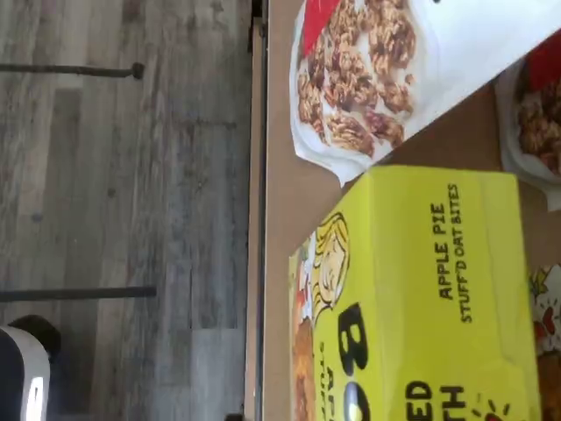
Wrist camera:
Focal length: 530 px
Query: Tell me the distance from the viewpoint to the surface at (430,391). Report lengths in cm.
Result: 14.2 centimeters
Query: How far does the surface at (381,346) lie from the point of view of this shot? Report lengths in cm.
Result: 14.7 centimeters
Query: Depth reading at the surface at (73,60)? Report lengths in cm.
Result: 111.3 centimeters
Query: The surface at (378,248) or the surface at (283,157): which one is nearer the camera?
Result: The surface at (378,248)
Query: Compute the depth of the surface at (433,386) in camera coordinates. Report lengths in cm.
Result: 14.3 centimeters
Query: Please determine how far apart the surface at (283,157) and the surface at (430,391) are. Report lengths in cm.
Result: 20.2 centimeters
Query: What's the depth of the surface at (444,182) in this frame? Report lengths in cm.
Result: 15.9 centimeters
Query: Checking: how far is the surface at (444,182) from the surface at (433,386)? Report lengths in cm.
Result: 5.9 centimeters
